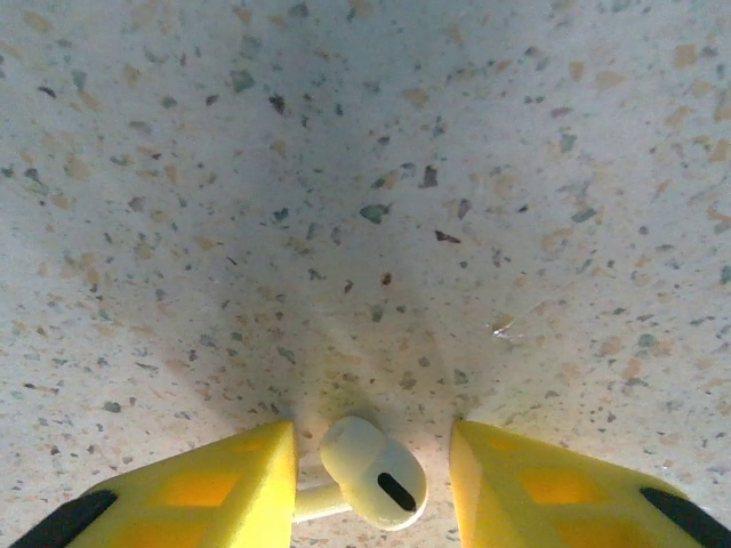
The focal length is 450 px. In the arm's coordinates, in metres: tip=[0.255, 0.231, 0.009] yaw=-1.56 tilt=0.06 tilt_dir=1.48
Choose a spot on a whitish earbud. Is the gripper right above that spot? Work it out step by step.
Whitish earbud: pixel (371, 470)
Going straight down, the gripper lands at: (373, 444)
Offset right in the picture ~ 0.000 m
Offset up in the picture ~ 0.001 m
Picture right, in the arm's axes = (cos(yaw), sin(yaw)) = (cos(-1.56), sin(-1.56)) = (0.011, -1.000)
Picture up, in the arm's axes = (-sin(yaw), cos(yaw)) = (1.000, 0.011)
Move = offset right * picture right + offset up * picture up = 0.000 * (0.011, -1.000) + 0.001 * (1.000, 0.011) = (0.001, 0.000) m
Target = tip + move = (0.255, 0.231) + (0.001, 0.000) = (0.256, 0.231) m
Distance to move = sqrt(0.001**2 + 0.000**2) = 0.001 m
Lined up (within 0.02 m)? 0.001 < 0.02, so yes
